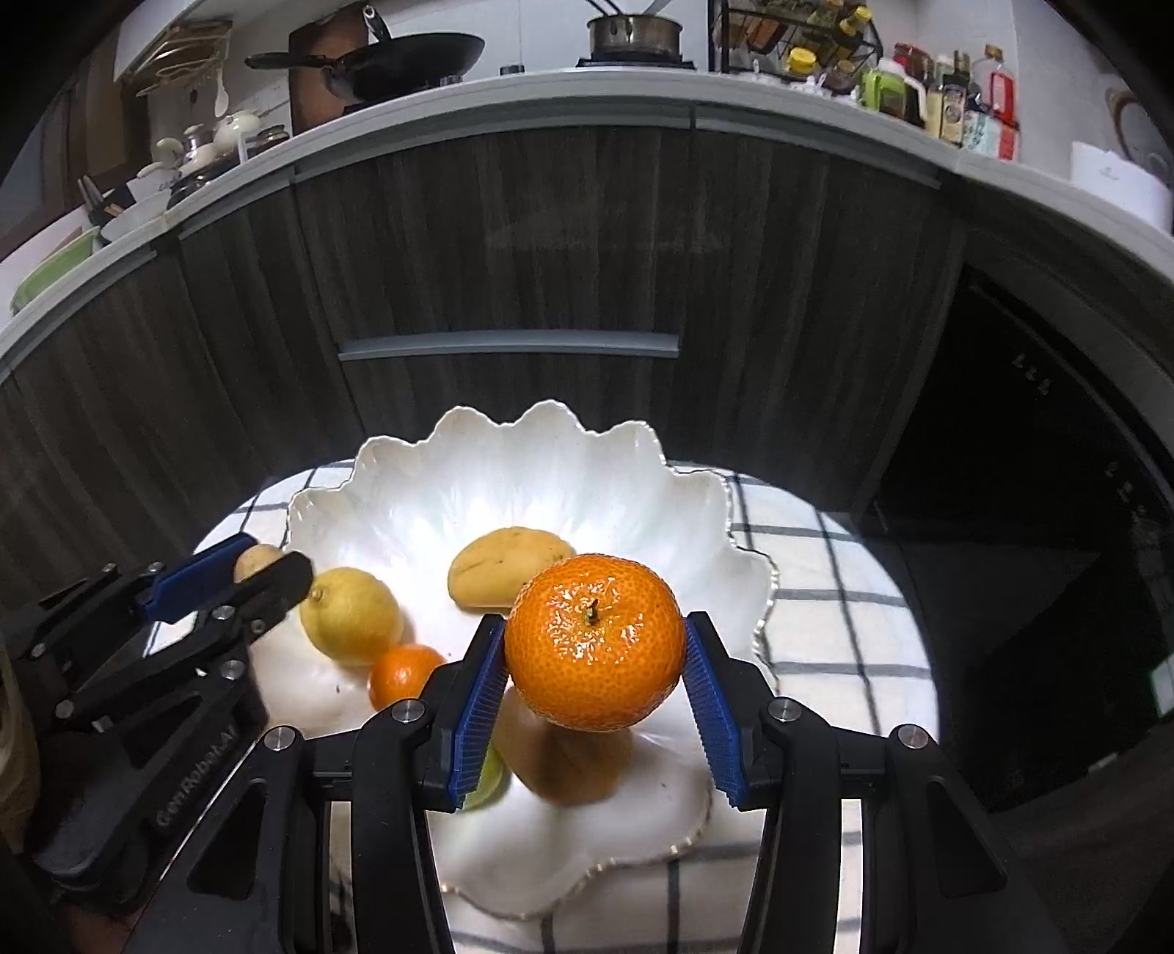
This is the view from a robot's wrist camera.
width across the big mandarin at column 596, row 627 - 44 mm.
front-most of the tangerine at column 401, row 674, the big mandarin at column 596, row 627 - The big mandarin.
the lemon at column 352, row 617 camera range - 199 mm.
